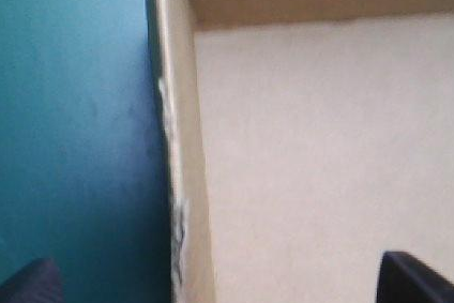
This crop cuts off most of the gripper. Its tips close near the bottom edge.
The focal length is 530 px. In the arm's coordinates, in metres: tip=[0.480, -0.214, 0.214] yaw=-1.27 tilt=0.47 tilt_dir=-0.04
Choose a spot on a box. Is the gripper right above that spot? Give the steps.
Box: pixel (360, 78)
Where the gripper would land: (173, 241)
Error right in the image ≈ 0.097 m
Error up in the image ≈ 0.080 m
Image right, in the arm's axes = (cos(yaw), sin(yaw)) = (cos(-1.27), sin(-1.27)) = (0.296, -0.955)
Image up, in the arm's axes = (-sin(yaw), cos(yaw)) = (0.955, 0.296)
Move = error right · image right + error up · image up = 0.097 · (0.296, -0.955) + 0.080 · (0.955, 0.296) = (0.105, -0.069) m
New position = tip + move = (0.480, -0.214) + (0.105, -0.069) = (0.585, -0.283) m
Distance to move = √(0.105² + (-0.069)²) = 0.126 m
Lined up (within 0.02 m)? 0.126 ≥ 0.02, so no
